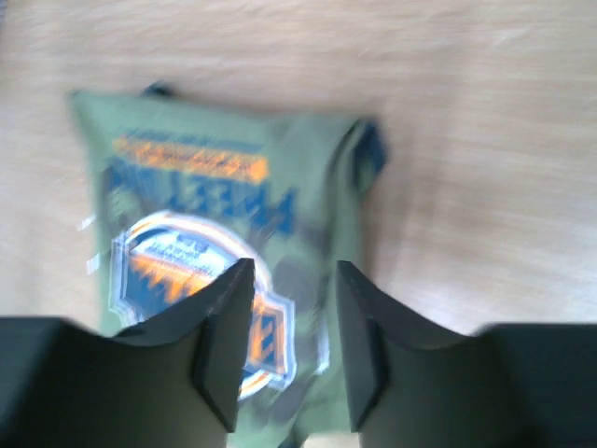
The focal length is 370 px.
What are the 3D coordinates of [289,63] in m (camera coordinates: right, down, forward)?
(-0.006, -0.101, 0.230)

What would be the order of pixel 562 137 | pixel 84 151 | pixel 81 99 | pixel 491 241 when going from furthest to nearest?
1. pixel 84 151
2. pixel 81 99
3. pixel 491 241
4. pixel 562 137

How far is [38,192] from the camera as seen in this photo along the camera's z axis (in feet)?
1.28

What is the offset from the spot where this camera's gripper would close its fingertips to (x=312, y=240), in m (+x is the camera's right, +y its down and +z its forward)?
(0.010, -0.009, 0.046)

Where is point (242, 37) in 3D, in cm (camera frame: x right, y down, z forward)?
(-3.8, -12.4, 24.3)

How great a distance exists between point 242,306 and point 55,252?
1.208 ft

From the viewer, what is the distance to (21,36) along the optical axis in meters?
0.36

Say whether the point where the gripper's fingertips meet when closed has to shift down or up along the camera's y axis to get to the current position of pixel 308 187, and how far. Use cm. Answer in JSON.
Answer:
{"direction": "up", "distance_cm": 3.7}

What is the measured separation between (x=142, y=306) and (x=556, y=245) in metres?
0.27

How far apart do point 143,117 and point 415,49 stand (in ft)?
0.59

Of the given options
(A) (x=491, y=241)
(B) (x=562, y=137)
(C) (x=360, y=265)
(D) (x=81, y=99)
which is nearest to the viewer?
(B) (x=562, y=137)

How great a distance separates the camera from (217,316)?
0.278 feet

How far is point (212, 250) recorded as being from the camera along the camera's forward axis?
23.6cm

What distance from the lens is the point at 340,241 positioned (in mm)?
198

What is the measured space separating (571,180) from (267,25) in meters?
0.19

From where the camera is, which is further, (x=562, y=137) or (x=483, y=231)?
(x=483, y=231)

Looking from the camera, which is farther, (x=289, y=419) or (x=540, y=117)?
(x=289, y=419)

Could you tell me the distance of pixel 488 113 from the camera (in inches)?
7.18

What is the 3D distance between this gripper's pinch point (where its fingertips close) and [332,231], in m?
0.05

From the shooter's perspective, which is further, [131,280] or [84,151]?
[84,151]

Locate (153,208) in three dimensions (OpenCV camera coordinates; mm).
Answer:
(-105, -11, 261)

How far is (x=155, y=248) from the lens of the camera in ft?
0.87

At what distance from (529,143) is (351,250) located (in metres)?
0.10

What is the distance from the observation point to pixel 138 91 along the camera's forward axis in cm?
29.8

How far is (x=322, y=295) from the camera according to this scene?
20.4cm

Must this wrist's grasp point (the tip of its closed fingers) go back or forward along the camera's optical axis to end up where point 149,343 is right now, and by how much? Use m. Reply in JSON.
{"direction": "back", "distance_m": 0.086}

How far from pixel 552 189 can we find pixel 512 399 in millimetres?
178
